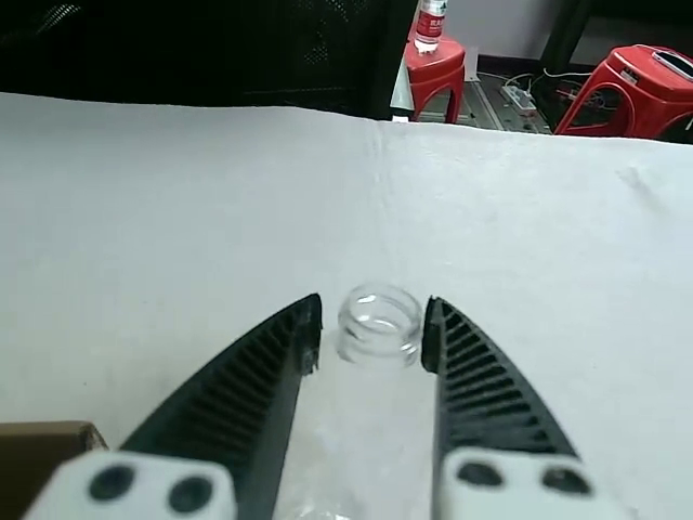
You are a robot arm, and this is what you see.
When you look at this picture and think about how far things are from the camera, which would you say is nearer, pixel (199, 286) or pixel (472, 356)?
pixel (472, 356)
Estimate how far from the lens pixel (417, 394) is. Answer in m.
0.221
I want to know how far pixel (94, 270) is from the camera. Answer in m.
0.245
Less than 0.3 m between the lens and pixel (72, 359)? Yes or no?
Yes.
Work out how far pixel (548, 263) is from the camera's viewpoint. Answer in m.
0.296
